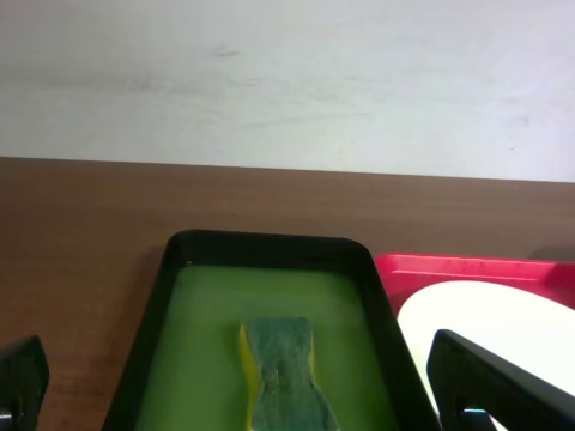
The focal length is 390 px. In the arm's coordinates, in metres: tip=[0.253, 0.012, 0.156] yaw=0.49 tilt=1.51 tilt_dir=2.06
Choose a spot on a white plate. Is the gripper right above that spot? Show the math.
White plate: at (509, 329)
Going straight down, the gripper lands: below the picture
Offset right in the picture ≈ 0.237 m
Offset up in the picture ≈ 0.174 m
Picture right, in the arm's axes = (cos(yaw), sin(yaw)) = (cos(0.49), sin(0.49)) = (0.882, 0.471)
Picture up, in the arm's axes = (-sin(yaw), cos(yaw)) = (-0.471, 0.882)
Move = offset right × picture right + offset up × picture up = 0.237 × (0.882, 0.471) + 0.174 × (-0.471, 0.882) = (0.127, 0.265) m
Goal = tip + move = (0.253, 0.012) + (0.127, 0.265) = (0.380, 0.277) m
Distance to move = √(0.127² + 0.265²) = 0.294 m
Lined up (within 0.02 m)? 0.294 ≥ 0.02, so no
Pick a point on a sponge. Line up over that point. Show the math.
Sponge: at (278, 365)
Going straight down, the gripper lands: below the picture
Offset right in the picture ≈ 0.032 m
Offset up in the picture ≈ 0.111 m
Picture right, in the arm's axes = (cos(yaw), sin(yaw)) = (cos(0.49), sin(0.49)) = (0.882, 0.471)
Picture up, in the arm's axes = (-sin(yaw), cos(yaw)) = (-0.471, 0.882)
Move = offset right × picture right + offset up × picture up = 0.032 × (0.882, 0.471) + 0.111 × (-0.471, 0.882) = (-0.024, 0.113) m
Goal = tip + move = (0.253, 0.012) + (-0.024, 0.113) = (0.229, 0.125) m
Distance to move = √((-0.024)² + 0.113²) = 0.116 m
Lined up already (within 0.02 m)? 0.116 ≥ 0.02, so no
